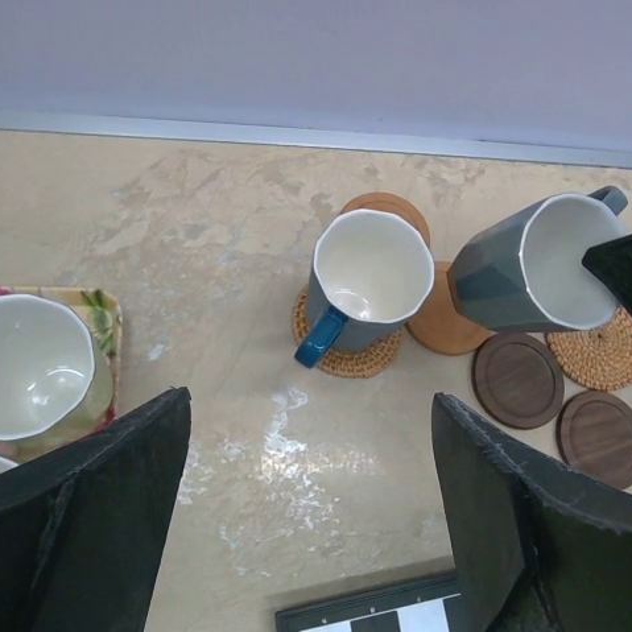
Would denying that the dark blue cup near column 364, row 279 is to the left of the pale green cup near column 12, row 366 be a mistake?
No.
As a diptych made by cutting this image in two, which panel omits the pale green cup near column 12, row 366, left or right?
Right.
